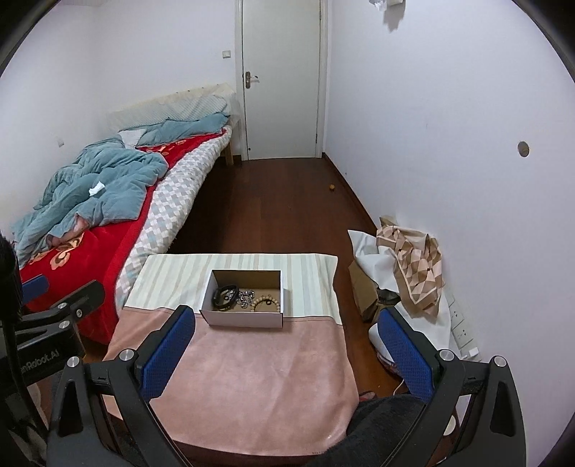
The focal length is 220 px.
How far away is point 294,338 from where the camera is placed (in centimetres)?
47.3

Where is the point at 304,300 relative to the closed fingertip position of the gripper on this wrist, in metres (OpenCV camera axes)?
(0.047, 0.107, 0.421)

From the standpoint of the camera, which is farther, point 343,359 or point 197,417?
point 343,359

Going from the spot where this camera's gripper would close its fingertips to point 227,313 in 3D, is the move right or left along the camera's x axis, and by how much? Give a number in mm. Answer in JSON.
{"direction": "left", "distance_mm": 125}

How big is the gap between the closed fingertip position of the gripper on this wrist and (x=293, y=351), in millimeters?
376

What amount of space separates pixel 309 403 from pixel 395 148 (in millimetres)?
1188

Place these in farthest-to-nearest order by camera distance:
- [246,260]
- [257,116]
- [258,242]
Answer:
[257,116]
[258,242]
[246,260]

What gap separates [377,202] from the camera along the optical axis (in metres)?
1.319

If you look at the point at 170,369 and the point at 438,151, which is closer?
the point at 170,369

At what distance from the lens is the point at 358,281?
98.8 cm

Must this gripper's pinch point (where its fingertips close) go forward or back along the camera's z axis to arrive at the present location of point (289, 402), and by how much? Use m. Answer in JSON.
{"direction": "forward", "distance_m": 0.231}

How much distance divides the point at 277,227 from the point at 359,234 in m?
0.581

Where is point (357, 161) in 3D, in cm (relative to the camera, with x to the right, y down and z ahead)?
(55.2, -64.5, 157.1)

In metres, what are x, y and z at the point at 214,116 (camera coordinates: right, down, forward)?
(-0.694, -1.253, 1.826)

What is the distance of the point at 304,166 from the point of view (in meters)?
2.288

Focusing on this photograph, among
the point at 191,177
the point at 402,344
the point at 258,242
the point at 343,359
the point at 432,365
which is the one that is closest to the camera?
the point at 432,365

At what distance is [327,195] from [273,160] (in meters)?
0.992

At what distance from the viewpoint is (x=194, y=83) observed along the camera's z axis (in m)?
1.730

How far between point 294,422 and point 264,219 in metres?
1.360

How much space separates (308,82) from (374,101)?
1.168 metres

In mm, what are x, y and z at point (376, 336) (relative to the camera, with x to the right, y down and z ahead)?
(368, 375, 795)

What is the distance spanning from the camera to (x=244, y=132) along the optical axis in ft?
7.307

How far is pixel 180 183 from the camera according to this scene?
101.0 cm

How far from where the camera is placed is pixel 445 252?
72.6 centimetres

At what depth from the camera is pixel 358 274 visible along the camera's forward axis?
1.001 m
